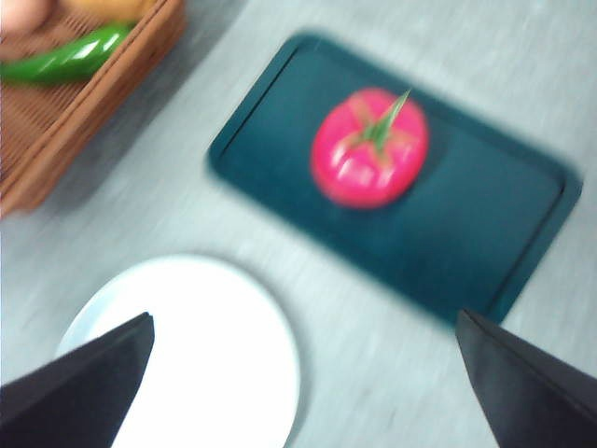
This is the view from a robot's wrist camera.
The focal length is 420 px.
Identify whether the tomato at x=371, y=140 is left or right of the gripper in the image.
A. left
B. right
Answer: B.
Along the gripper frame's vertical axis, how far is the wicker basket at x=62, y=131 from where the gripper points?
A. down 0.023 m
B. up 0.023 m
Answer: B.
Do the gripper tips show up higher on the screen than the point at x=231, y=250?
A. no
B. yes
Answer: A.
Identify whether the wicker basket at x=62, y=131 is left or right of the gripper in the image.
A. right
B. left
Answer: B.
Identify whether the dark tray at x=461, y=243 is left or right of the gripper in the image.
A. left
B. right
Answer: B.
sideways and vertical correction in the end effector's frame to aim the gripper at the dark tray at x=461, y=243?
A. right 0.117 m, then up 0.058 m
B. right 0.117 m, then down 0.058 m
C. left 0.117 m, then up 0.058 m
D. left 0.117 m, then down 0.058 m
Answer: B.
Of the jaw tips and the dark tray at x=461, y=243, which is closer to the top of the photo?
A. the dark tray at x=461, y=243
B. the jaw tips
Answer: A.
